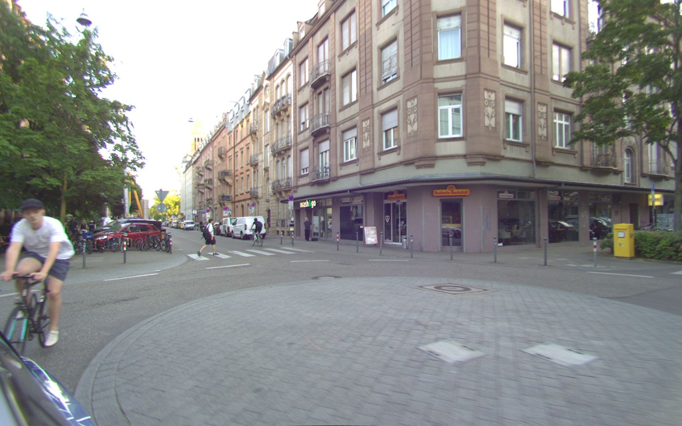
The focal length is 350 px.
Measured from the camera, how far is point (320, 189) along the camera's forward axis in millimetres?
25824

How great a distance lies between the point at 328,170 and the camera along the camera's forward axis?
25.3 m

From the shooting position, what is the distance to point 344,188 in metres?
22.8

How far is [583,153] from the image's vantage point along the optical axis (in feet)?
64.0

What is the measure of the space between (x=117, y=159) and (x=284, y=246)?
1033 centimetres

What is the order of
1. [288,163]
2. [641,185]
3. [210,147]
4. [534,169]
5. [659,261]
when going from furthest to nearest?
[210,147]
[288,163]
[641,185]
[534,169]
[659,261]

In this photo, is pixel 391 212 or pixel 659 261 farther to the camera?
pixel 391 212

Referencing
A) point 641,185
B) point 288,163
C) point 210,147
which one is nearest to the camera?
point 641,185

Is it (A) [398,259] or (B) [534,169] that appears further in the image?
(B) [534,169]

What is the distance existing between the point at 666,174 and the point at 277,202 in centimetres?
2987

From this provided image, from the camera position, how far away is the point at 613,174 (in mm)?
21234

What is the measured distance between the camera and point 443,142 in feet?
52.9

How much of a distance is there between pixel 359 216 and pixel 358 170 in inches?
110

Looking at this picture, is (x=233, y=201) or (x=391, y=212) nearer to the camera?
(x=391, y=212)

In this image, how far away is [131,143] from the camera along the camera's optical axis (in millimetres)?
15696

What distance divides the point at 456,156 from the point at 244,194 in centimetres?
3347

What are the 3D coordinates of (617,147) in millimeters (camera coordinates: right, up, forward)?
(16879, 3743, 21248)

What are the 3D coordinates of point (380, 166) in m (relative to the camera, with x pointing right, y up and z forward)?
(2.45, 2.39, 19.34)

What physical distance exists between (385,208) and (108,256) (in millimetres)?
14190

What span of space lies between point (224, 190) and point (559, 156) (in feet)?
153

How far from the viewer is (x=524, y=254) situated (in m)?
14.8

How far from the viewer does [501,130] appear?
16.4 m

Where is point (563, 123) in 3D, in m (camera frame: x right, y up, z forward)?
(12.40, 4.66, 19.29)
